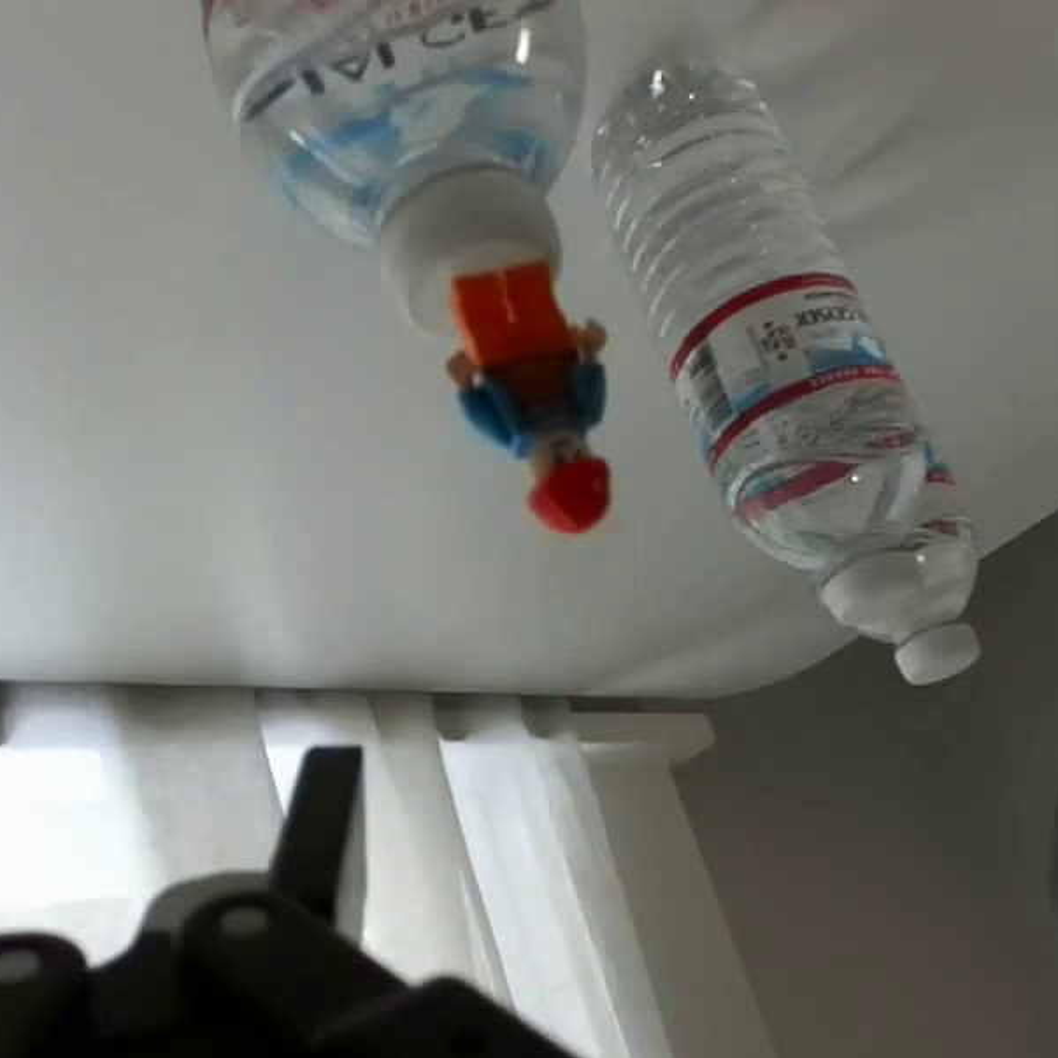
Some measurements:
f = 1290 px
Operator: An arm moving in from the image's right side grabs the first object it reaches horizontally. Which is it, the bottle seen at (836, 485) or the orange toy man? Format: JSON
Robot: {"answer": "the bottle"}
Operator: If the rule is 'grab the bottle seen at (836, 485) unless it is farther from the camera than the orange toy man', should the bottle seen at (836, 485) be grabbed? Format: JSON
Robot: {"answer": "no"}
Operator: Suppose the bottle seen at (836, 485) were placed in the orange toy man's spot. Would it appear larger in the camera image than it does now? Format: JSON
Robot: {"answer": "yes"}
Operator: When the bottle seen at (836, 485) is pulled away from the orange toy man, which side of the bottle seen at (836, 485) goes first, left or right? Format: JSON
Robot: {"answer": "right"}
